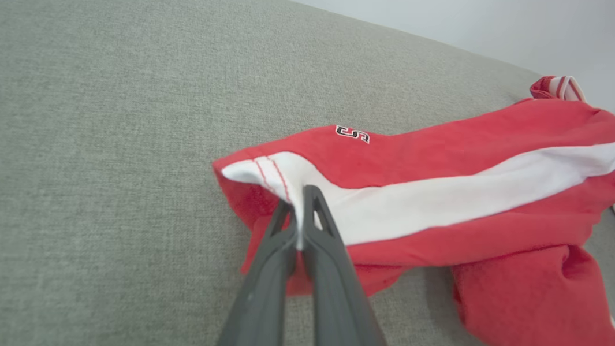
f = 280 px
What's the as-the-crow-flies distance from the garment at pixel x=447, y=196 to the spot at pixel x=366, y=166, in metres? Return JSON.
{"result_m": 0.040}
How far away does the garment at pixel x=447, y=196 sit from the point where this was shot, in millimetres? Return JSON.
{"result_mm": 135}
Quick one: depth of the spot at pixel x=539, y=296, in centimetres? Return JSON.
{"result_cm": 12.3}
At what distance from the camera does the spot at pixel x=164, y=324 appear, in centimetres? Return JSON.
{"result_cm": 10.0}
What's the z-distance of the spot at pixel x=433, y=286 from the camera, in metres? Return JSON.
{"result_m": 0.148}
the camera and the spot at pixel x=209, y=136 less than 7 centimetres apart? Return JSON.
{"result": false}
